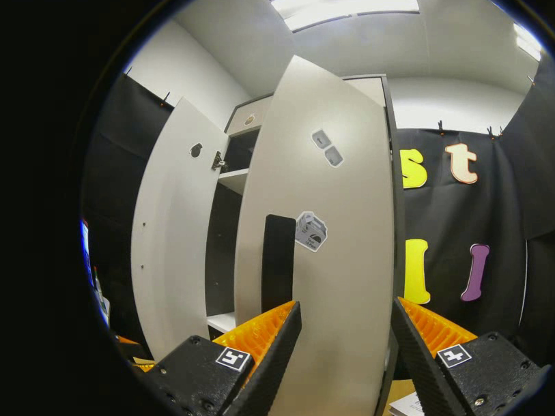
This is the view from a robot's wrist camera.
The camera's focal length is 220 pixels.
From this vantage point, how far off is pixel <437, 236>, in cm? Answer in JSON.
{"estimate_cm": 63.3}
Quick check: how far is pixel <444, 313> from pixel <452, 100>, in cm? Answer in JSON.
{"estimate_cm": 187.1}
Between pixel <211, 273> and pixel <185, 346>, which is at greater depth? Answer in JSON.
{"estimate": "pixel <211, 273>"}
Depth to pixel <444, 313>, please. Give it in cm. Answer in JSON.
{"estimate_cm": 54.7}
